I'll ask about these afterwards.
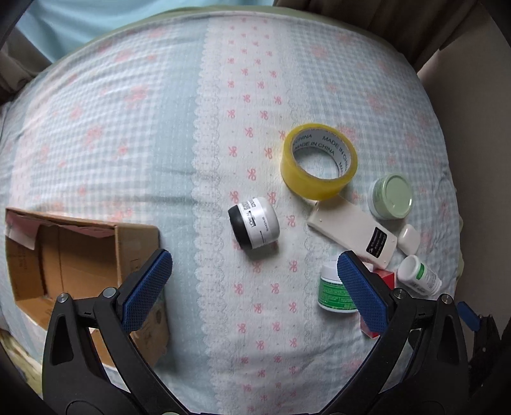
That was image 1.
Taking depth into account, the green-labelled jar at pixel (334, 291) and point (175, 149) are 28 centimetres apart.
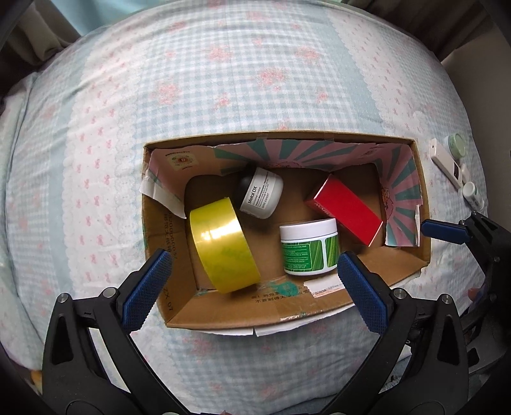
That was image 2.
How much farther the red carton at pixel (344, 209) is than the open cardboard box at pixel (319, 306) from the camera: 7 centimetres.
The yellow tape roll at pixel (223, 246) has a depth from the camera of 17 centimetres.
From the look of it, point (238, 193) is 22 centimetres from the camera.
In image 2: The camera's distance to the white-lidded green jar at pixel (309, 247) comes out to 21 centimetres.
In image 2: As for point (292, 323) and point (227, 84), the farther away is point (227, 84).
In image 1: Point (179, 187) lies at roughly 25 centimetres from the camera.
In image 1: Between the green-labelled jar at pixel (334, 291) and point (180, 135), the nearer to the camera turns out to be the green-labelled jar at pixel (334, 291).
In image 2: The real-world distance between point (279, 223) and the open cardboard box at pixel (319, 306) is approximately 12 centimetres.
